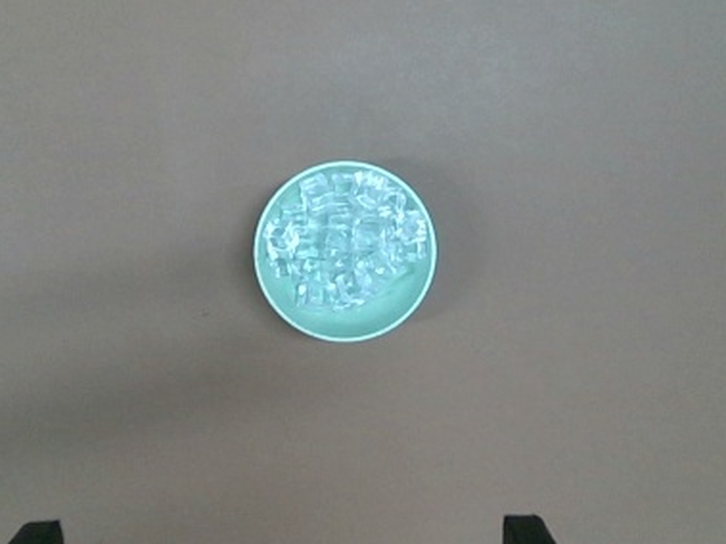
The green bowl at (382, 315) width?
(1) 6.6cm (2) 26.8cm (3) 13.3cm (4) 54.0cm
(3) 13.3cm
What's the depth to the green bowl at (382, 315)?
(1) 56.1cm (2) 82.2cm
(1) 56.1cm
